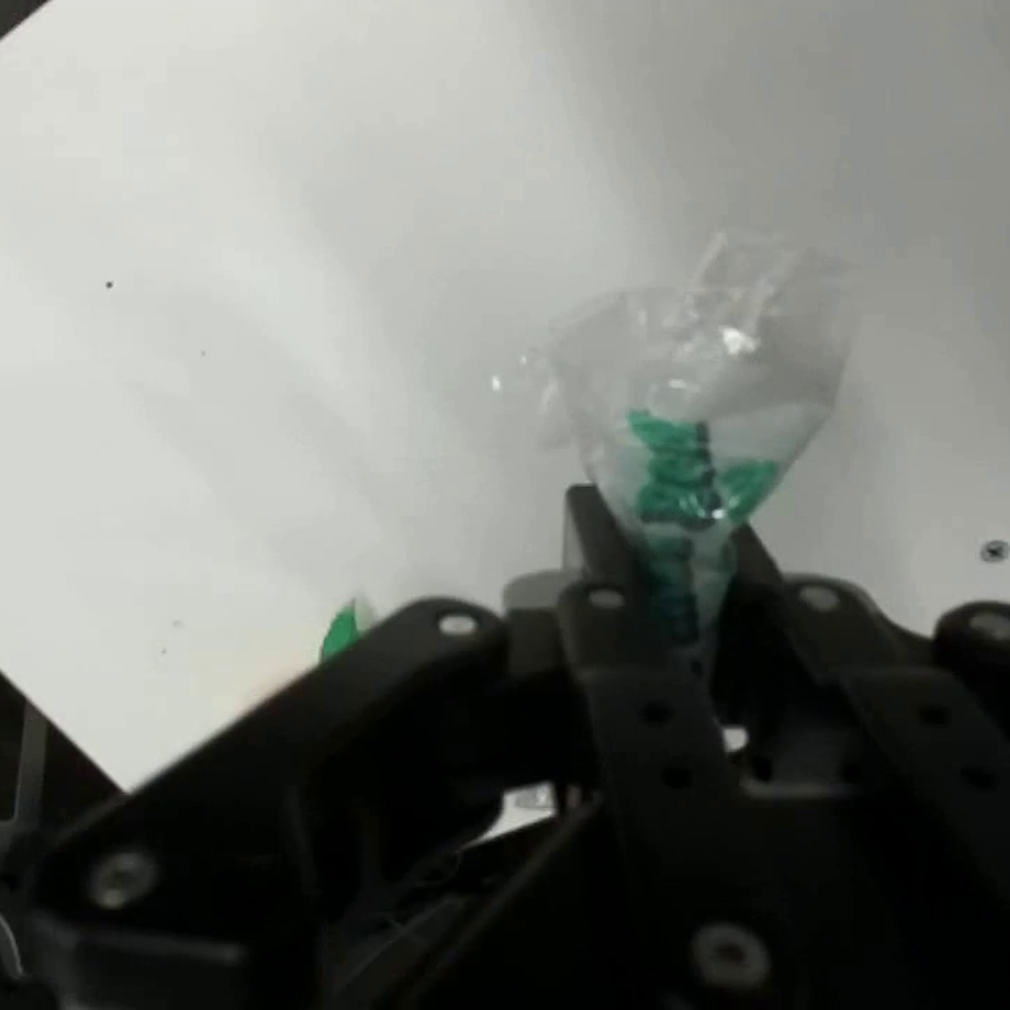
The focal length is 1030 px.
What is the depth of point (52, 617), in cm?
34.1
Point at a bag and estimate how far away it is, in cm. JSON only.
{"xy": [703, 373], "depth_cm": 13.8}
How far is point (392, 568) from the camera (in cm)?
32.1
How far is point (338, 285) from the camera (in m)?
0.273
